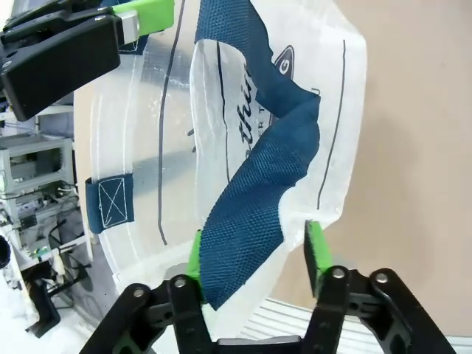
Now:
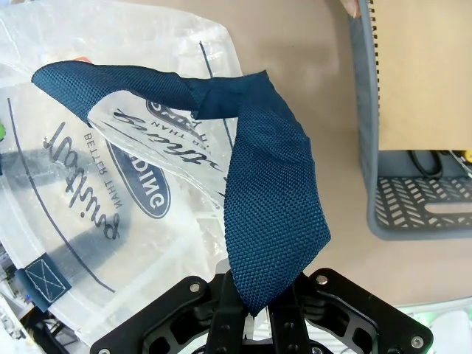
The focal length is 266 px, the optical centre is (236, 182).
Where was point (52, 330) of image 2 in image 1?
[50, 290]
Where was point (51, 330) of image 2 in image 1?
[48, 290]
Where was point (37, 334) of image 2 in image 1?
[33, 289]
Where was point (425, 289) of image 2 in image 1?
[441, 322]
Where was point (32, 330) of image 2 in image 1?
[29, 285]
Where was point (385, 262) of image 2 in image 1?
[413, 285]
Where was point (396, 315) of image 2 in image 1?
on the gripper
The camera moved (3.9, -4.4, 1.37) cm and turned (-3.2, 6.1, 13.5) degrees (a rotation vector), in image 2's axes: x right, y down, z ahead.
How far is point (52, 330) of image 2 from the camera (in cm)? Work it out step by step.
Same point in image 1: (50, 290)
Lens distortion: too large to triangulate
Estimated depth ~ 124.3 cm
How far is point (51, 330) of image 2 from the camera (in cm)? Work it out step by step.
Same point in image 1: (48, 290)
Lens distortion: too large to triangulate
Estimated depth ~ 123.0 cm
